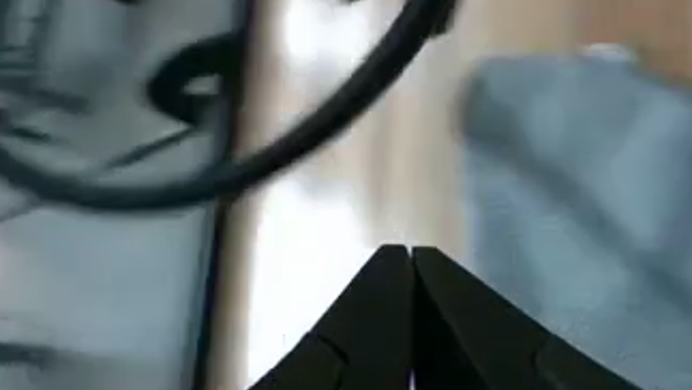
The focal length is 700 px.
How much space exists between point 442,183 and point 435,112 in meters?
0.04

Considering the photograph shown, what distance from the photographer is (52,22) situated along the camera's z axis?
10.933 feet

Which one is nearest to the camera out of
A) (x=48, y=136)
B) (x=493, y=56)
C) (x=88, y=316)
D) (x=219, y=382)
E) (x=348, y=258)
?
(x=493, y=56)

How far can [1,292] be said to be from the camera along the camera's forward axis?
3541 mm

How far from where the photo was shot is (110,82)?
10.469 ft

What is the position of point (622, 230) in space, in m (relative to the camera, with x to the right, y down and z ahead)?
(0.099, 0.012, 0.248)

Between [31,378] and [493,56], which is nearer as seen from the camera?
[493,56]

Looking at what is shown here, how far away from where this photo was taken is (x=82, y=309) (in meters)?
2.76

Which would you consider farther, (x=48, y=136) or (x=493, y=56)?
(x=48, y=136)

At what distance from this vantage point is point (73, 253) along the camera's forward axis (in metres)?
2.98

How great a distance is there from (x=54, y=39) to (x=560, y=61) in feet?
11.56

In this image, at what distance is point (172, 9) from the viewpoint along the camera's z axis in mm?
2870

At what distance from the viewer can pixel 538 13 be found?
0.990 feet

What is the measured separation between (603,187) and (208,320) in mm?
258

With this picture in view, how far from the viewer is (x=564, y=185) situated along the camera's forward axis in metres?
0.27

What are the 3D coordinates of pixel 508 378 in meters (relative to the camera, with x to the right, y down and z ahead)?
(0.015, 0.017, 0.066)

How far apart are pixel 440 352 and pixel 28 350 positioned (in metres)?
3.20

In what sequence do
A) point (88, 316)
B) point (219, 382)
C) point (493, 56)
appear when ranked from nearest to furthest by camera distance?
point (493, 56)
point (219, 382)
point (88, 316)

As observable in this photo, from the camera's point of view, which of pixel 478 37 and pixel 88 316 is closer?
pixel 478 37

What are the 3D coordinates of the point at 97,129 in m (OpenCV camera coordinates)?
(-1.126, -0.300, 3.152)

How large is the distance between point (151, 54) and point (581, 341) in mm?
2899

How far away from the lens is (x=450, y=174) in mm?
318

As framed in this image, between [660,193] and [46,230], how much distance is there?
11.212 feet
